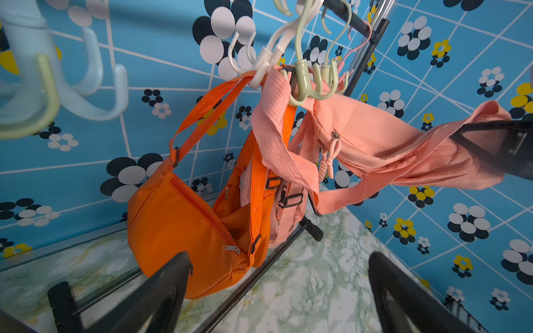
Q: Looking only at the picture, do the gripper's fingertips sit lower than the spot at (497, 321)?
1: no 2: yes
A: 1
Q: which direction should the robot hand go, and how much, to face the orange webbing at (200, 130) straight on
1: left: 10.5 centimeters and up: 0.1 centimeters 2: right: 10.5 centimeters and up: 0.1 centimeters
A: 1
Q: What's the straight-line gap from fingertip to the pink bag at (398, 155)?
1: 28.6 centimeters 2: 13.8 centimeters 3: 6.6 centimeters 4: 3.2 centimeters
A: 1
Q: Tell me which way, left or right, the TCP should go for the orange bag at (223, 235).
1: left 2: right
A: 1
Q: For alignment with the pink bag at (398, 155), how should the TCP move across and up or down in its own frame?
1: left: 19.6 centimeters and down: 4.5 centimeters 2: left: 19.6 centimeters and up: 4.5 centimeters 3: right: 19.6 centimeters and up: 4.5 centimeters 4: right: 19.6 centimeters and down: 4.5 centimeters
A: 4
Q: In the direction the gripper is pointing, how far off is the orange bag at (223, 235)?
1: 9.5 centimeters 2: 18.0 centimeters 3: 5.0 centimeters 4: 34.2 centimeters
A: 2
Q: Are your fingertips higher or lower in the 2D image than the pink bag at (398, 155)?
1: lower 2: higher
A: 1
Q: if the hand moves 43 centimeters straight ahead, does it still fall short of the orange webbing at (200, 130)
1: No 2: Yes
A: 1
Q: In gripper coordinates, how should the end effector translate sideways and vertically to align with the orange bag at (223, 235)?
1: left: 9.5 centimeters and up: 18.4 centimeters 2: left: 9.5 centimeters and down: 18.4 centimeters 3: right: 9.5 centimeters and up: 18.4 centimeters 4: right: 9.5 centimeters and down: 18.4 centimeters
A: 2
